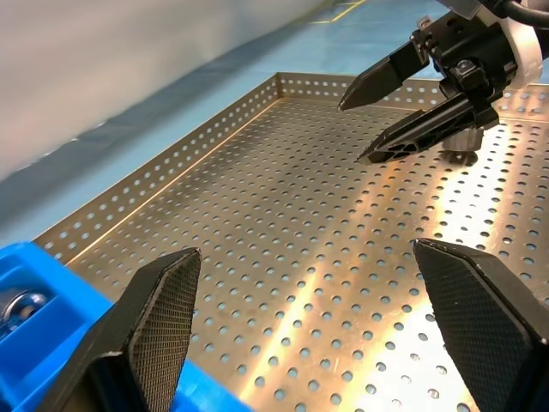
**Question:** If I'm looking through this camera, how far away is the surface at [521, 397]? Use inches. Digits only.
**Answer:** 2.5

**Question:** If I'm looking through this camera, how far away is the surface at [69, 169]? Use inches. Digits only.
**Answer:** 18.9

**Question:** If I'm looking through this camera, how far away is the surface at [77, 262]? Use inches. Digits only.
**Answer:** 13.2

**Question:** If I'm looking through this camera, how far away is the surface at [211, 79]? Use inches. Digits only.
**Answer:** 26.3

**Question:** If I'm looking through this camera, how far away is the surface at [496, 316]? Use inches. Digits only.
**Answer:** 2.7

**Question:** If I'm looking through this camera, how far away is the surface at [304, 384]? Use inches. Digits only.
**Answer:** 8.1

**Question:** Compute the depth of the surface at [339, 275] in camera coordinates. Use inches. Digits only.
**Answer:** 10.3

